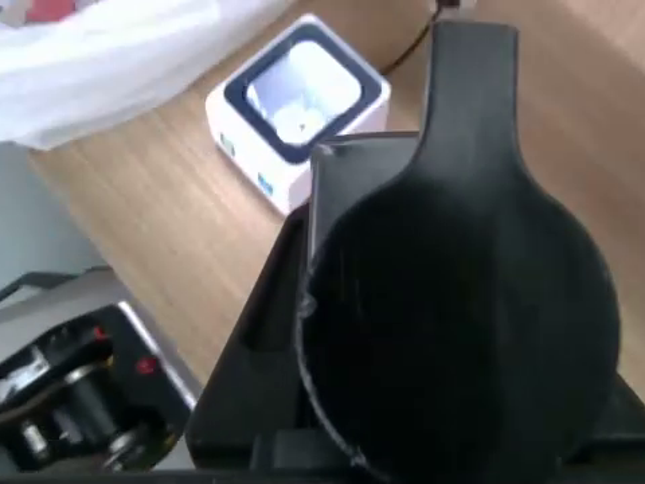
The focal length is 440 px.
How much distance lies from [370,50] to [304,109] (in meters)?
0.14

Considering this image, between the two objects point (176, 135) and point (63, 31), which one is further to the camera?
point (176, 135)

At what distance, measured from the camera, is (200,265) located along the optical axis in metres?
0.34

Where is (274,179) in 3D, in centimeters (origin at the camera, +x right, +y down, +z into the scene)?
(-3.4, -4.4, 31.5)

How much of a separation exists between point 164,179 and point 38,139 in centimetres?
9.9

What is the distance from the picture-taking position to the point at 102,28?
0.31 metres

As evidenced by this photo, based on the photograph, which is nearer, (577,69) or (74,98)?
(74,98)

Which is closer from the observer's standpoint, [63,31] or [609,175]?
[63,31]

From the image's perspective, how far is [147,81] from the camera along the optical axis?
351 millimetres

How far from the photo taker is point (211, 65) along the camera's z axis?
0.38 meters

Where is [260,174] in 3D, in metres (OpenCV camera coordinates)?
(-0.046, -0.050, 0.330)

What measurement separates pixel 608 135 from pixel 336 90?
25.5cm

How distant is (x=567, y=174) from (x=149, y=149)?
0.35 metres

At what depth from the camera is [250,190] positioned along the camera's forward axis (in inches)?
14.14

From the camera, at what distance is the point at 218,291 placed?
332 millimetres

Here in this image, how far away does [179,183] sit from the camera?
14.16 inches

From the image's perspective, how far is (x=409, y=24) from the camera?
416mm

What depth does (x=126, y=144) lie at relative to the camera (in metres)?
0.37

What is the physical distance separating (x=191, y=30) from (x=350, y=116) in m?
0.14

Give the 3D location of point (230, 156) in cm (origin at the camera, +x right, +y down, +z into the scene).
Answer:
(-7.3, -6.8, 35.6)

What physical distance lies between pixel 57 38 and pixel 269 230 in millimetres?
192
